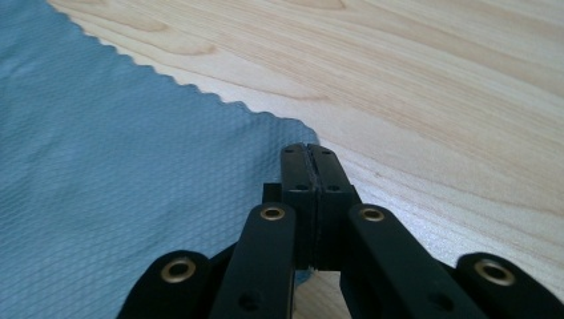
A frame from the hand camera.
d(the cloth seen at (x=120, y=185), point (x=164, y=265)) (cm): 8
distance from camera to the cloth seen at (x=120, y=185) (cm): 12
point (x=194, y=138) depth (from camera) (cm): 11
point (x=152, y=217) distance from lens (cm): 10
